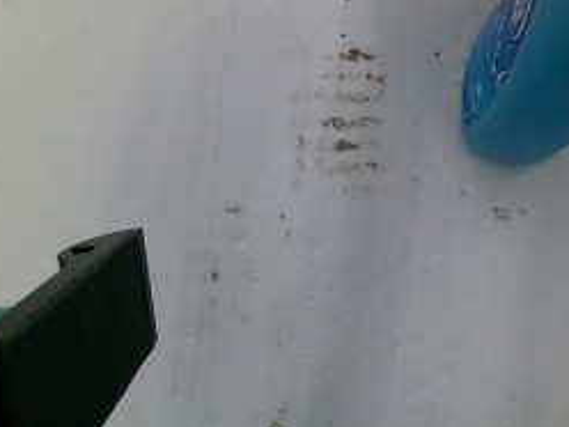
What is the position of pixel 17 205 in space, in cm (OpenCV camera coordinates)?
(-12.5, -0.3, 24.9)

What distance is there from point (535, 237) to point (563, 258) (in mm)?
16

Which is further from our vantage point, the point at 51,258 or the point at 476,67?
the point at 51,258

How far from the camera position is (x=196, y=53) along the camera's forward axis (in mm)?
250

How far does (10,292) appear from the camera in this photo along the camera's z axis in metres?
0.243

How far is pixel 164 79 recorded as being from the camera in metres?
0.250

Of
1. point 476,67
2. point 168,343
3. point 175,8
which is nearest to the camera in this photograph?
point 476,67

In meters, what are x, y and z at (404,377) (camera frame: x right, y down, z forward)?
(0.055, 0.074, 0.217)

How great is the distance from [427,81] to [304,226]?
0.091 m

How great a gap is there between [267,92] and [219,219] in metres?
0.065

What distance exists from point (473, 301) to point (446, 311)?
0.013 metres

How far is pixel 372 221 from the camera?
0.749 ft

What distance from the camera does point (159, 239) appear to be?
0.239 meters

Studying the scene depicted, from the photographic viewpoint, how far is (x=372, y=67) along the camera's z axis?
0.239m

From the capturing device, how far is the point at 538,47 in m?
0.142

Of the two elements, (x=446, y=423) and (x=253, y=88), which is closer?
(x=446, y=423)

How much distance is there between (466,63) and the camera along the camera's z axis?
23.3cm

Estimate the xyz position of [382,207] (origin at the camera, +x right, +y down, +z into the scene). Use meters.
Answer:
(0.046, -0.003, 0.229)

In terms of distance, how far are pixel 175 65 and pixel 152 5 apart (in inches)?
1.31

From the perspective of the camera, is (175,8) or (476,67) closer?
(476,67)

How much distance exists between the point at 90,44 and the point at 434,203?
0.183 meters

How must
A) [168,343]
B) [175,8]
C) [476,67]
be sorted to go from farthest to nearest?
[175,8] → [168,343] → [476,67]

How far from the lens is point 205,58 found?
9.79 inches
